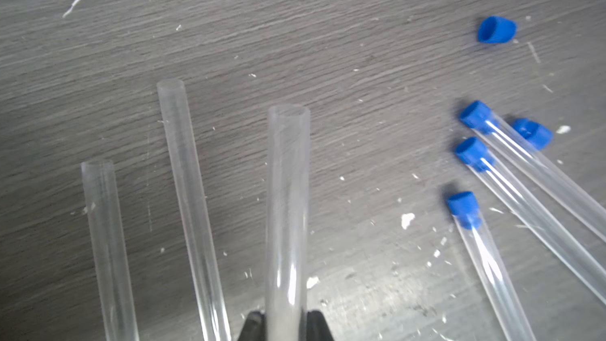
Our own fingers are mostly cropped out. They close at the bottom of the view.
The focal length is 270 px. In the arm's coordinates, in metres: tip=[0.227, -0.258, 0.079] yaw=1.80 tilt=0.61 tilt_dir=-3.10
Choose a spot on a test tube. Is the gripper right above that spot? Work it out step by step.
Test tube: pixel (104, 216)
Where the gripper would land: (262, 282)
Offset right in the picture ~ -0.090 m
Offset up in the picture ~ 0.036 m
Picture right, in the arm's axes = (cos(yaw), sin(yaw)) = (cos(1.80), sin(1.80)) = (-0.227, 0.974)
Picture up, in the arm's axes = (-sin(yaw), cos(yaw)) = (-0.974, -0.227)
Move = offset right * picture right + offset up * picture up = -0.090 * (-0.227, 0.974) + 0.036 * (-0.974, -0.227) = (-0.015, -0.096) m
Target = tip + move = (0.227, -0.258) + (-0.015, -0.096) = (0.212, -0.354) m
Length of the move = sqrt((-0.015)**2 + (-0.096)**2) = 0.097 m
Lined up (within 0.02 m)? 0.097 >= 0.02, so no
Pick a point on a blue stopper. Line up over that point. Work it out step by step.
Blue stopper: pixel (498, 29)
Where the gripper would land: (262, 282)
Offset right in the picture ~ 0.157 m
Offset up in the picture ~ 0.153 m
Picture right, in the arm's axes = (cos(yaw), sin(yaw)) = (cos(1.80), sin(1.80)) = (-0.227, 0.974)
Picture up, in the arm's axes = (-sin(yaw), cos(yaw)) = (-0.974, -0.227)
Move = offset right * picture right + offset up * picture up = 0.157 * (-0.227, 0.974) + 0.153 * (-0.974, -0.227) = (-0.185, 0.118) m
Target = tip + move = (0.227, -0.258) + (-0.185, 0.118) = (0.042, -0.140) m
Length of the move = sqrt((-0.185)**2 + 0.118**2) = 0.219 m
Lined up to begin with (within 0.02 m)? 0.219 >= 0.02, so no
